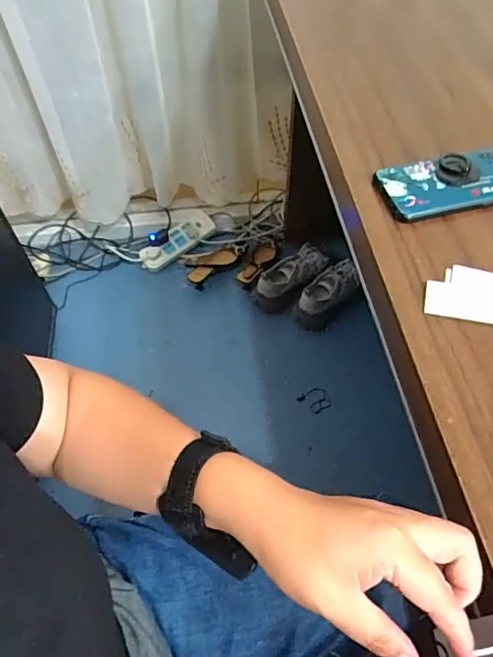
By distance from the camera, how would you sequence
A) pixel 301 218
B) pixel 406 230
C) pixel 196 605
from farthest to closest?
1. pixel 301 218
2. pixel 406 230
3. pixel 196 605

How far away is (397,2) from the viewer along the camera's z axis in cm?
112.1

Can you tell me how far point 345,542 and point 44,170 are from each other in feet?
4.162

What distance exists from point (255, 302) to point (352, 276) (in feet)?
0.883

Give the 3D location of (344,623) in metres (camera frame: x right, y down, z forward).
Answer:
(0.052, 0.158, 0.245)

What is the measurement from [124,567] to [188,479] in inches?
6.26

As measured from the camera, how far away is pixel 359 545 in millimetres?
243

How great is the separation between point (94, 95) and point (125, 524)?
100.8 centimetres

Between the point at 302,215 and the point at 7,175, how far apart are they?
0.789 metres

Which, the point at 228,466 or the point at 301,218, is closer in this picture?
the point at 228,466

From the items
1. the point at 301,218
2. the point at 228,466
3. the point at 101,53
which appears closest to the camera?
the point at 228,466

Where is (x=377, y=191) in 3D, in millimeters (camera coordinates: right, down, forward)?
(131, -135, 494)

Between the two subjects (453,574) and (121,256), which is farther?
(121,256)

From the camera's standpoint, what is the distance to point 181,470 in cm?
31.5

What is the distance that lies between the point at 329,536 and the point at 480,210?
36.0 cm

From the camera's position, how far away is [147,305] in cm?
140.8

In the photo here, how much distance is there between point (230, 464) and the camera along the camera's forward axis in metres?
0.310

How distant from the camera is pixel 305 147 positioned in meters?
1.291

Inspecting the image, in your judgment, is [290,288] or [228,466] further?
[290,288]

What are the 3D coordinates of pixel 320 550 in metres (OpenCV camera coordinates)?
(0.039, 0.118, 0.248)

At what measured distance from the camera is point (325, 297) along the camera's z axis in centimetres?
125.9

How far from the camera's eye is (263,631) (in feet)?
1.270

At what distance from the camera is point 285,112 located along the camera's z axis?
1239 millimetres
